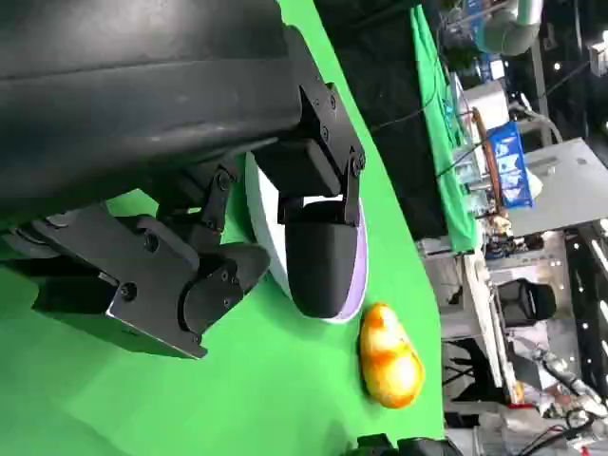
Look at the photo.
Query: From where this photo was taken, how far away is the plate at pixel (268,219)?
Result: 0.8 feet
Query: In the actual world, the plate at pixel (268,219) is how far from pixel (496,399)?
Result: 10.6 feet
Query: Measure the straight-line distance from pixel (543,130) to pixel (520,407).
Result: 12.3 feet
Query: Which object lies further away from the lens, pixel (520,407) or pixel (171,383)?
Result: pixel (520,407)
Query: Which is at less depth: pixel (408,340) or pixel (588,171)?
Result: pixel (408,340)
Query: Tell me: pixel (436,232) or pixel (496,399), which is nearer the camera?
Result: pixel (436,232)
Query: need distance pixel (436,232) to pixel (588,171)
Result: 2.4 feet
Query: Say the depth of pixel (543,130).
Result: 15.8 feet
